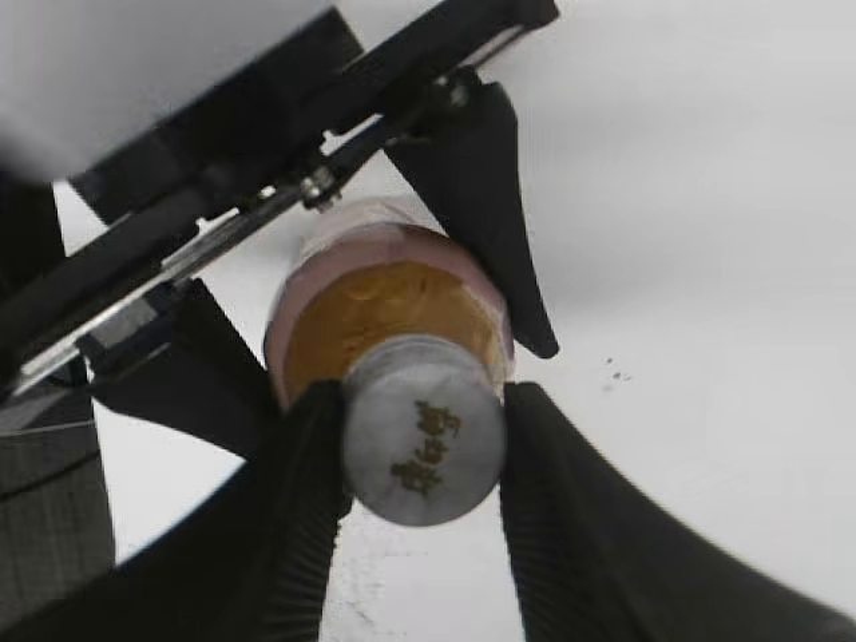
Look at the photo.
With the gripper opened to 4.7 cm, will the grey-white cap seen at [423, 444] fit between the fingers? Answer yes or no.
Yes.
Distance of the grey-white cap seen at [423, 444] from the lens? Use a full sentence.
From the lens, the grey-white cap seen at [423, 444] is about 10.8 cm away.
